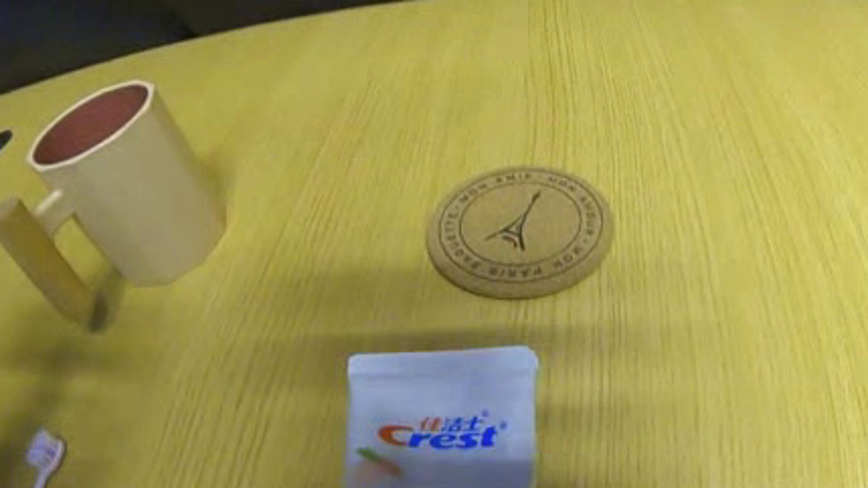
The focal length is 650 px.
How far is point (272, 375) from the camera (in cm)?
29.5
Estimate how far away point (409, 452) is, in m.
0.140
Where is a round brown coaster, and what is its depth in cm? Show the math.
Pixel: (525, 219)
Opposite edges: (429, 232), (610, 232)
Apparent span = 610 − 429 = 181 px
True span ≈ 9.1 cm
Depth = focal length × true span ÷ apparent span = 650 × 9.1 ÷ 181 = 32.7 cm
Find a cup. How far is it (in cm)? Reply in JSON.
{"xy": [120, 169], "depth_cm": 28.6}
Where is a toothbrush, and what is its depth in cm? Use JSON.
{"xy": [49, 442], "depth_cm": 27.8}
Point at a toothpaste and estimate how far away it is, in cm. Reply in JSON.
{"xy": [444, 408], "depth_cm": 14.6}
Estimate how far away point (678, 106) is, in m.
0.367
